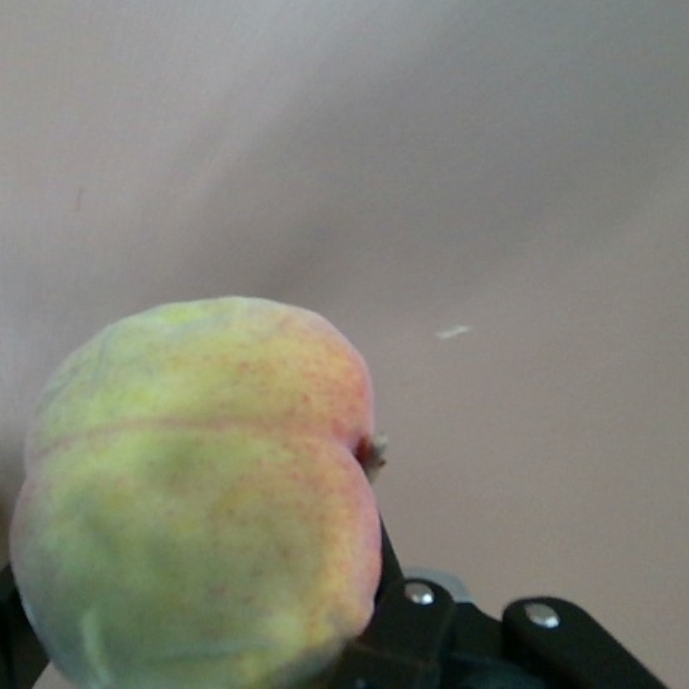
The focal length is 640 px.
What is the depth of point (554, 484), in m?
0.272
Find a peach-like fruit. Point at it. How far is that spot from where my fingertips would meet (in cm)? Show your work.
Where the fingertips would meet: at (214, 527), depth ≈ 16.4 cm
Peach-like fruit: at (195, 531), depth ≈ 10.3 cm
Ahead = object depth - fingertip depth = 10.3 - 16.4 = -6.1 cm
Right of the fingertips ≈ 0.1 cm
Down from the fingertips ≈ -2.2 cm
Distance = √(ahead² + right² + down²) = √((-6.1)² + 0.1² + (-2.2)²) = 6.5 cm
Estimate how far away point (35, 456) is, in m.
0.121
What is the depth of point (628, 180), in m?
0.241
